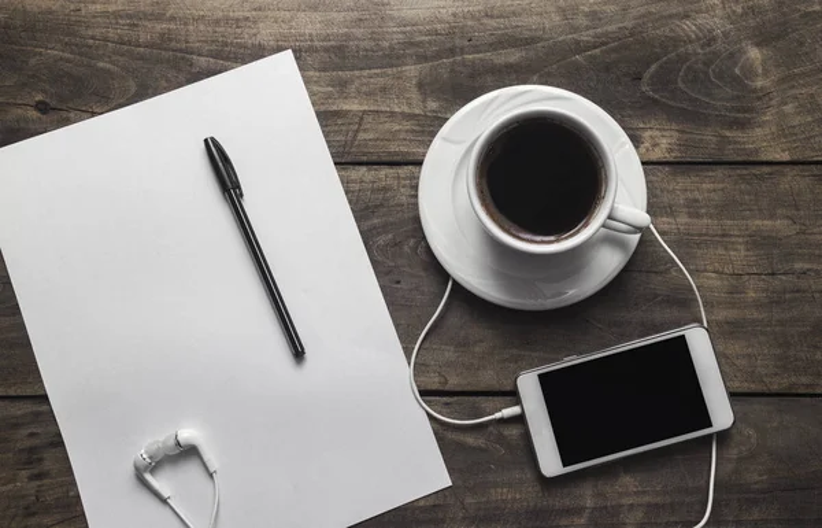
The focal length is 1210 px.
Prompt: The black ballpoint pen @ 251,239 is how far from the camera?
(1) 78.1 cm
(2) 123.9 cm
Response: (1) 78.1 cm

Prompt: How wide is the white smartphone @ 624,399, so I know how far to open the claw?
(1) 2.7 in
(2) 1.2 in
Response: (1) 2.7 in

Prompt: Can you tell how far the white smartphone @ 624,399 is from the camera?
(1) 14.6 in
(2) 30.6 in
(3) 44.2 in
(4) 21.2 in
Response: (2) 30.6 in

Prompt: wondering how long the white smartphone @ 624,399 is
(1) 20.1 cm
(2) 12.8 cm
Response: (2) 12.8 cm

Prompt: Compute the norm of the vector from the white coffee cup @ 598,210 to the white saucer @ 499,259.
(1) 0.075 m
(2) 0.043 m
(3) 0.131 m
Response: (1) 0.075 m

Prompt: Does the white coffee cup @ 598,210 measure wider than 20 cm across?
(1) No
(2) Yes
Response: (1) No

